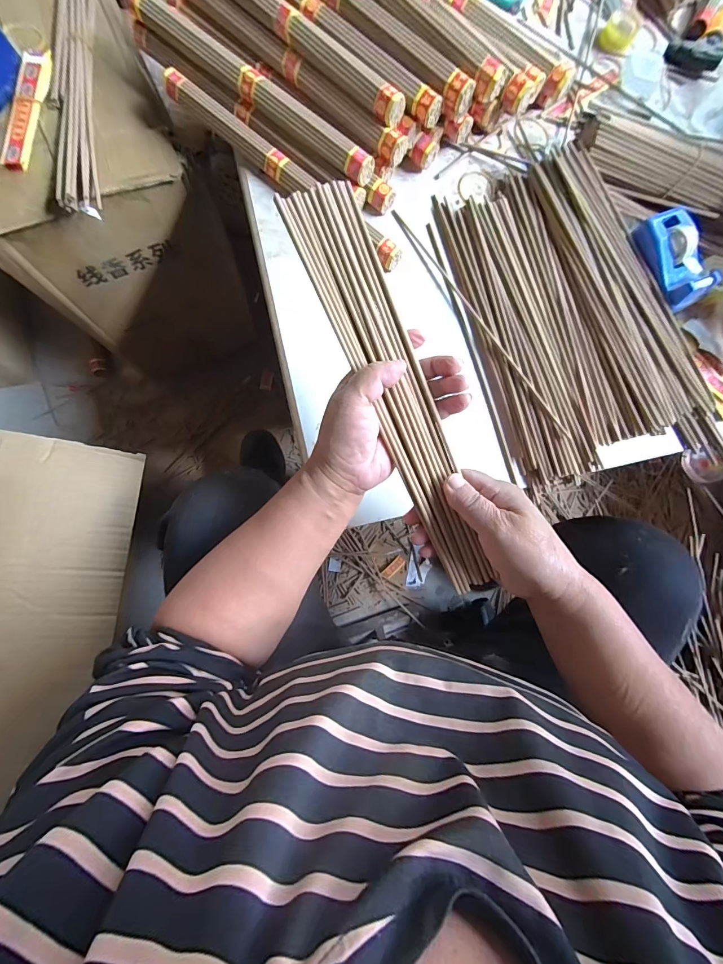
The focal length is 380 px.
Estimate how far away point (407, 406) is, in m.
0.279
